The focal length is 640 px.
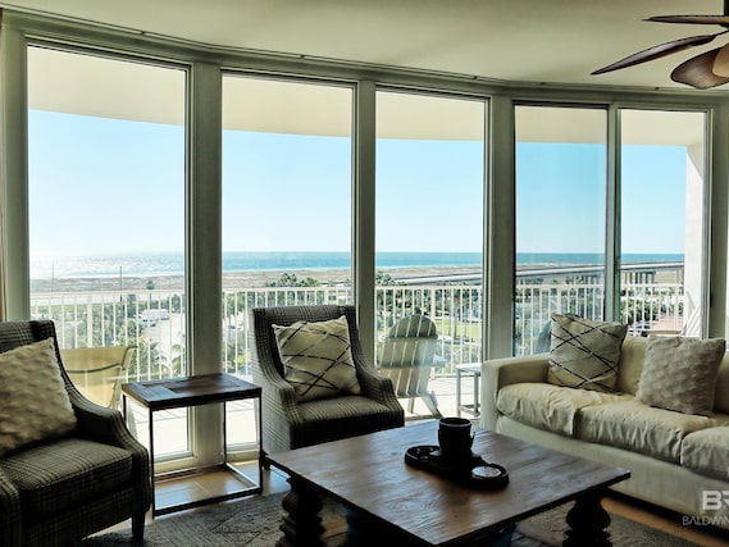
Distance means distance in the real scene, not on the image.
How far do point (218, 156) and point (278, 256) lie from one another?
79 cm

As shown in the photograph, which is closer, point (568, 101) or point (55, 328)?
point (55, 328)

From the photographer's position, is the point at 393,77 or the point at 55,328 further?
the point at 393,77

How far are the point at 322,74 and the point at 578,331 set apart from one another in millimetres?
2421

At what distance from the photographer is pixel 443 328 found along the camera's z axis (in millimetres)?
4980

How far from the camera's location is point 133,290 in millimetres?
3941

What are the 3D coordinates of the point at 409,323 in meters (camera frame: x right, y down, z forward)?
(0.34, 0.38, 4.85)

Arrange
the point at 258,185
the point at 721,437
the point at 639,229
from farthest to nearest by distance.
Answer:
the point at 639,229, the point at 258,185, the point at 721,437

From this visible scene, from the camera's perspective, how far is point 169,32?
372cm

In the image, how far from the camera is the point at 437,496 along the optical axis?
7.28 ft

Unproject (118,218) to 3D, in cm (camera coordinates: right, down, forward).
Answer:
(-149, -33, 389)

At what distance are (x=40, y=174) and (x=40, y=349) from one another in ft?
3.70

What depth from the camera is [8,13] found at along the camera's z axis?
341 cm

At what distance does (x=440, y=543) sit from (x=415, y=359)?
2.98 meters

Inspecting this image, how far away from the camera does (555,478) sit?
2.39 m

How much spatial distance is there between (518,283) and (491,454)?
2560 millimetres

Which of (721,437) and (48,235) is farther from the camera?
(48,235)

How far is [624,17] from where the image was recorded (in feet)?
11.3

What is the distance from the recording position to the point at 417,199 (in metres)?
4.90

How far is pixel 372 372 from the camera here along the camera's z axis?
3951 millimetres

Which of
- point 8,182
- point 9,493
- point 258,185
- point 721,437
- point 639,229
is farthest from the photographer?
point 639,229

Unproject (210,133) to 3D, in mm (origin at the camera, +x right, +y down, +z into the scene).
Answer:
(-972, -884, 4061)

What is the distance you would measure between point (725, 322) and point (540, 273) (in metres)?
1.75
